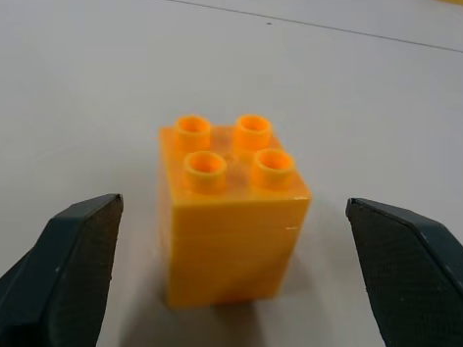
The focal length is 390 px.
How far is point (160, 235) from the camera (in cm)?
11.6
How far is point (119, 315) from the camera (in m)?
0.099
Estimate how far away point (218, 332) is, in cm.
9.8
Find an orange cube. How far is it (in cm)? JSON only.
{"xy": [234, 196], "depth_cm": 8.4}
